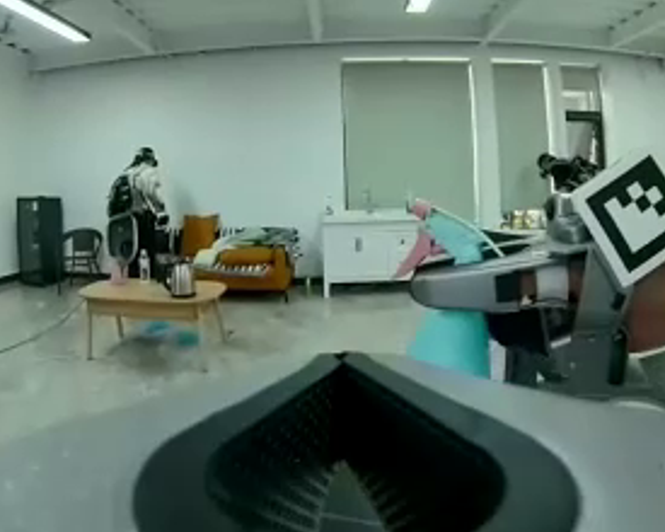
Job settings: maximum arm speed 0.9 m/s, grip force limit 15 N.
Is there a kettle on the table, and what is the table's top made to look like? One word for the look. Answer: Wood
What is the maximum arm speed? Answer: The maximum arm speed is 0.9 m/s.
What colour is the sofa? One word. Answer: Orange
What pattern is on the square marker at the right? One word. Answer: Checkered
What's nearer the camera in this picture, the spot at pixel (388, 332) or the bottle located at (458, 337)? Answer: the bottle located at (458, 337)
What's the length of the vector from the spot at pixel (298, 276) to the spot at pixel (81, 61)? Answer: 12.5 ft
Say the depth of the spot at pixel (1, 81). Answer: 10.4 ft
